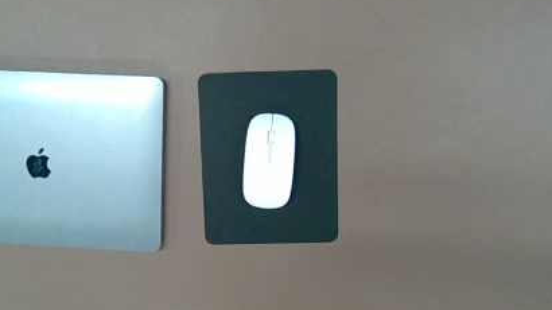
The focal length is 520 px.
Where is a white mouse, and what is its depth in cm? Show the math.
Location: (269, 147)
Edges: (265, 208), (273, 113)
Apparent size = √((273 - 265)² + (208 - 113)²) = 95 px
Actual size ≈ 11.3 cm
Depth = focal length × actual size / apparent size = 520 × 11.3 / 95 = 61.9 cm
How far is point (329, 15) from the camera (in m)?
0.606
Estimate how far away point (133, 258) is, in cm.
65.6
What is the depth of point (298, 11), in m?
0.606
